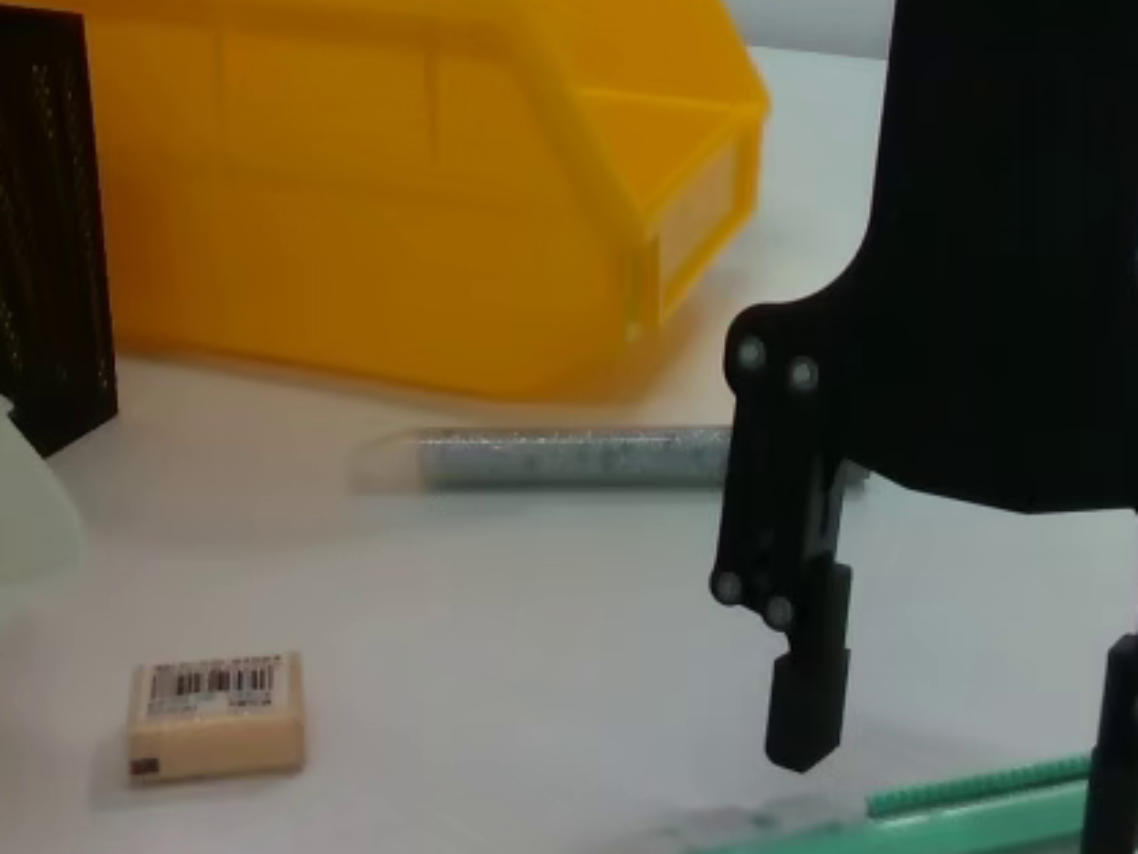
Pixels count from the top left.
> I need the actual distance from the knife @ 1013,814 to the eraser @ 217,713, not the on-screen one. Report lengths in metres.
Approx. 0.143 m
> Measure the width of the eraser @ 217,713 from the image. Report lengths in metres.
Approx. 0.021 m
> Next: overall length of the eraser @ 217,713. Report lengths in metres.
Approx. 0.032 m
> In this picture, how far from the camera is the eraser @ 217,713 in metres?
Approx. 0.307 m
